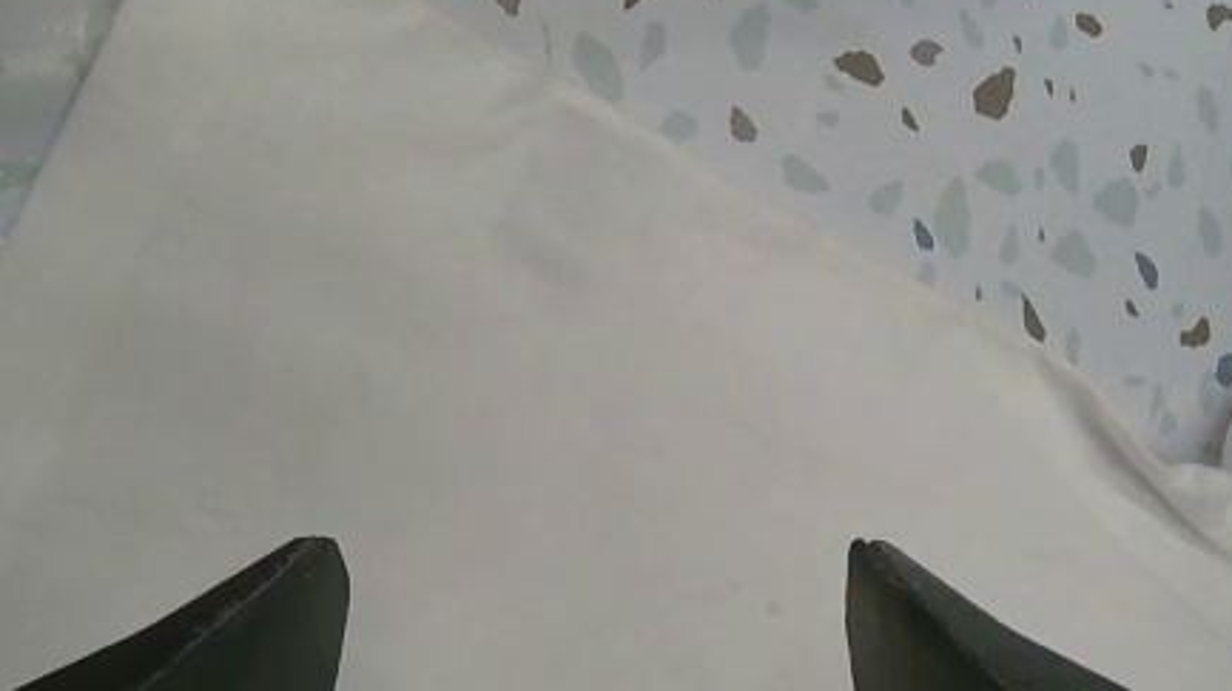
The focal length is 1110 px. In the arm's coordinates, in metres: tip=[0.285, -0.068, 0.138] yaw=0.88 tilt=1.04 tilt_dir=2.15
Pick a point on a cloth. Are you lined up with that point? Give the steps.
Cloth: at (345, 274)
Where the gripper would land if lowered vertically: (362, 544)
Offset right in the picture: about -0.006 m
Offset up in the picture: about 0.064 m
Picture right, in the arm's axes = (cos(yaw), sin(yaw)) = (cos(0.88), sin(0.88)) = (0.637, 0.771)
Picture up, in the arm's axes = (-sin(yaw), cos(yaw)) = (-0.771, 0.637)
Move = offset right * picture right + offset up * picture up = -0.006 * (0.637, 0.771) + 0.064 * (-0.771, 0.637) = (-0.053, 0.036) m
Goal = tip + move = (0.285, -0.068) + (-0.053, 0.036) = (0.232, -0.032) m
Distance to move = sqrt((-0.053)^2 + 0.036^2) = 0.064 m
Lined up (within 0.02 m)? 0.064 >= 0.02, so no
